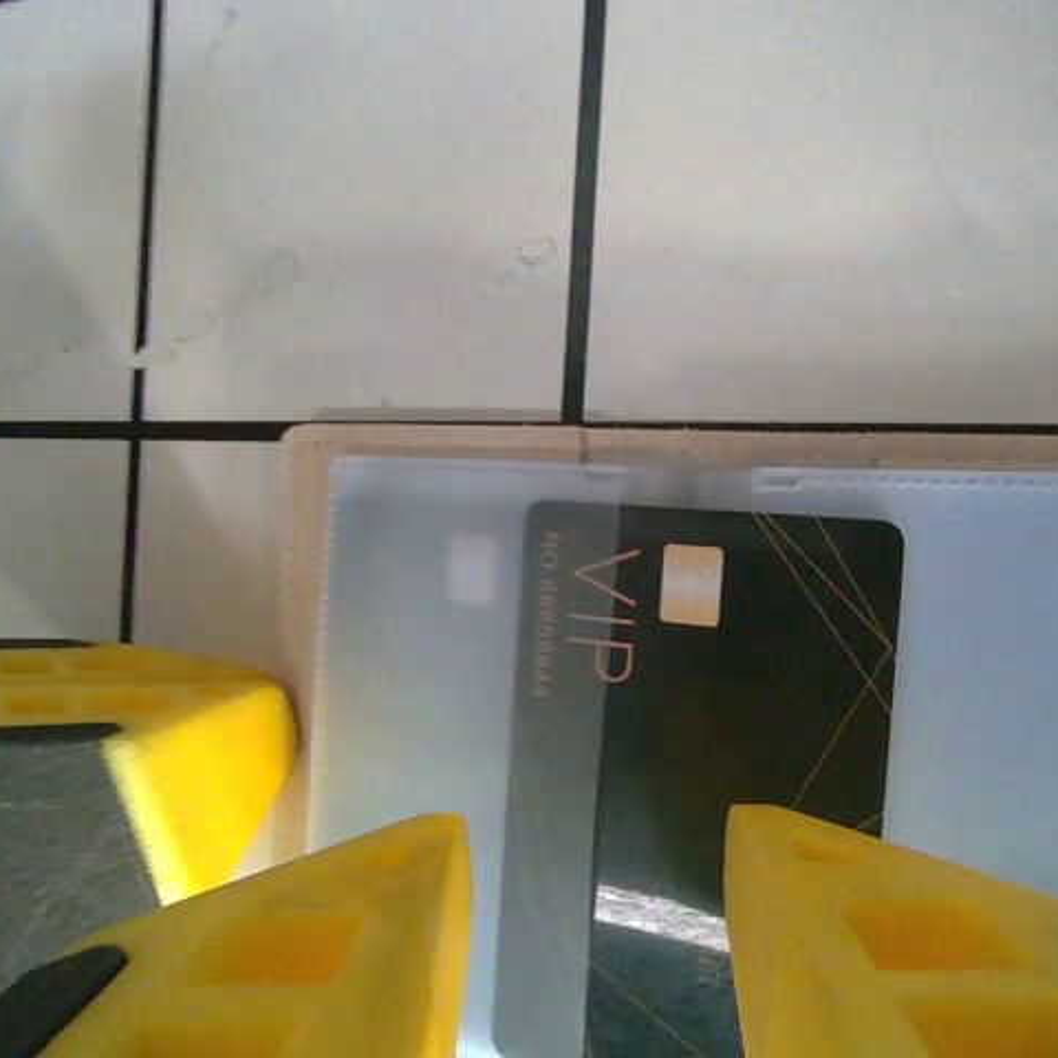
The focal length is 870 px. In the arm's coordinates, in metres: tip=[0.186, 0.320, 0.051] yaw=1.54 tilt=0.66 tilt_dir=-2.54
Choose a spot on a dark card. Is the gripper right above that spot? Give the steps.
Dark card: pixel (719, 640)
Where the gripper would land: (690, 792)
Gap right in the image ≈ 0.004 m
Gap up in the image ≈ 0.022 m
Image right, in the arm's axes = (cos(yaw), sin(yaw)) = (cos(1.54), sin(1.54)) = (0.031, 1.000)
Image up, in the arm's axes = (-sin(yaw), cos(yaw)) = (-1.000, 0.031)
Move = gap right × image right + gap up × image up = 0.004 × (0.031, 1.000) + 0.022 × (-1.000, 0.031) = (-0.022, 0.005) m
Goal = tip + move = (0.186, 0.320) + (-0.022, 0.005) = (0.164, 0.325) m
Length of the move = √((-0.022)² + 0.005²) = 0.023 m
Lined up (within 0.02 m)? 0.023 ≥ 0.02, so no
